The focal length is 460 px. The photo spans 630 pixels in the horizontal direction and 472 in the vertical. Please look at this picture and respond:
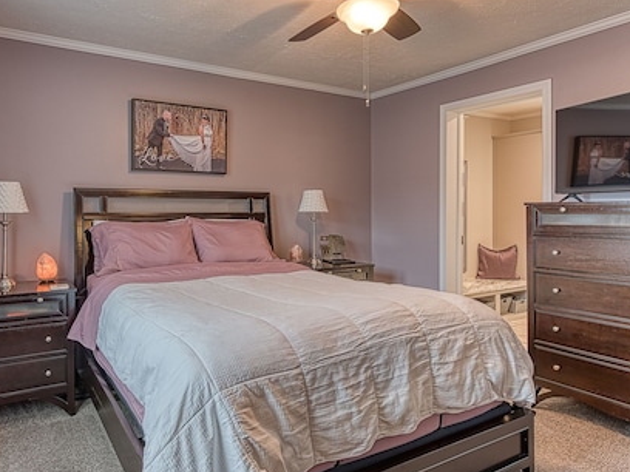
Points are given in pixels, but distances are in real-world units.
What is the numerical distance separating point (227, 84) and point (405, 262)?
8.32ft

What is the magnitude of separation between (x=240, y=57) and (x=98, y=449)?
3.04 metres

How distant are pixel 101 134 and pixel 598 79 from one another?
12.1 feet

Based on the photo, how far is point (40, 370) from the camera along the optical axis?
2.74 meters

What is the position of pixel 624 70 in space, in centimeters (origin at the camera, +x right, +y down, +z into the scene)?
(204, -112, 329)

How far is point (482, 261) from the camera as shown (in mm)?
5940

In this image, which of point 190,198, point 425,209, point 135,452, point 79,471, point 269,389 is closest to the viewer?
point 269,389

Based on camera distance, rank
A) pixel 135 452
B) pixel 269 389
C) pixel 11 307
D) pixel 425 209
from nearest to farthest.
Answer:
pixel 269 389
pixel 135 452
pixel 11 307
pixel 425 209

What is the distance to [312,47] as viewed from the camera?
355cm

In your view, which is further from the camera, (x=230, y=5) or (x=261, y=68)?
(x=261, y=68)

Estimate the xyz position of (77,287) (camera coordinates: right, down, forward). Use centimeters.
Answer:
(-176, 38, 319)

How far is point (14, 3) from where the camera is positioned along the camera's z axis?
257 centimetres

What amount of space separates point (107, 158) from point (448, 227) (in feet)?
10.3

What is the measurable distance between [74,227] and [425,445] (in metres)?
2.75

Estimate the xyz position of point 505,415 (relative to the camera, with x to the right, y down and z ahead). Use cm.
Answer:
(86, 83, 232)

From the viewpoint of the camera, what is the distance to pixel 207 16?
2.89 metres

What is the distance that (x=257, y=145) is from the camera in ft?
14.1

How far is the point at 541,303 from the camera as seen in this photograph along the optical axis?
3.27 metres

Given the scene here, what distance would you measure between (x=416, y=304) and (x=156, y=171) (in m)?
2.54

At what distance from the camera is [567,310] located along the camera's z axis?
314cm

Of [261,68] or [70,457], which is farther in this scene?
[261,68]

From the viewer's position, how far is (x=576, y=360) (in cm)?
310

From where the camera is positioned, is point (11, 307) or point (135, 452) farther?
point (11, 307)
